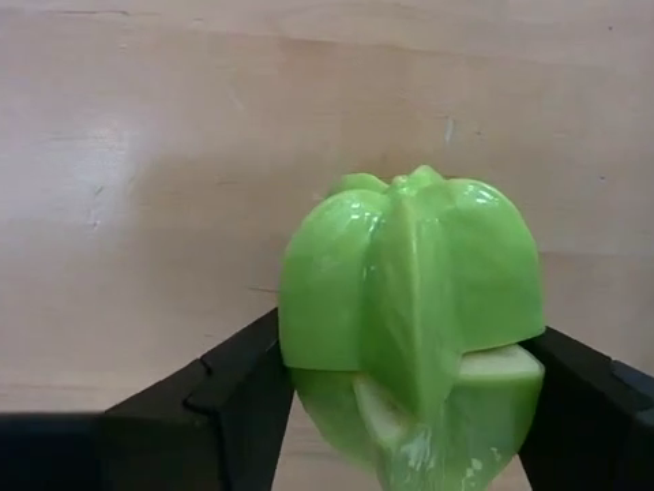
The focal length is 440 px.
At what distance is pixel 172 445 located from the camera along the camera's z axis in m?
0.047

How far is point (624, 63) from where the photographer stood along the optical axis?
0.318 ft

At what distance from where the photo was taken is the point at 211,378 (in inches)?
2.69

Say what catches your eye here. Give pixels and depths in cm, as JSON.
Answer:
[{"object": "ridged green fruit", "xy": [412, 321], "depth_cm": 7.4}]

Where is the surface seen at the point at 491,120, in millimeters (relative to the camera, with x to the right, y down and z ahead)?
(39, -29, 101)

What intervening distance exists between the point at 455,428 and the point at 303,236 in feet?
0.150

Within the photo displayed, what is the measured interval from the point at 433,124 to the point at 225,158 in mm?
49

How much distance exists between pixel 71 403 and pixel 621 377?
0.133 metres

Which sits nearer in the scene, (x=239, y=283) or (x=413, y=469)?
(x=413, y=469)

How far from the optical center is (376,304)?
3.07 inches

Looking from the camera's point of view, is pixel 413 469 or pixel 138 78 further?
pixel 138 78

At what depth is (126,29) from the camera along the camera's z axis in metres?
0.099

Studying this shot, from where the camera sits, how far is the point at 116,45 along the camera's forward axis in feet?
0.324

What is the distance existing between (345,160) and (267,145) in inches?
0.72

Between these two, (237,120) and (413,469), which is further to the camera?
(237,120)

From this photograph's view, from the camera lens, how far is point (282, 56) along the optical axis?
9.9 centimetres

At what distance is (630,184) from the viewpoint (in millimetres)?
105

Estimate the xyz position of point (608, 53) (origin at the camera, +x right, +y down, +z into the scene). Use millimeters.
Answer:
(65, -44, 96)
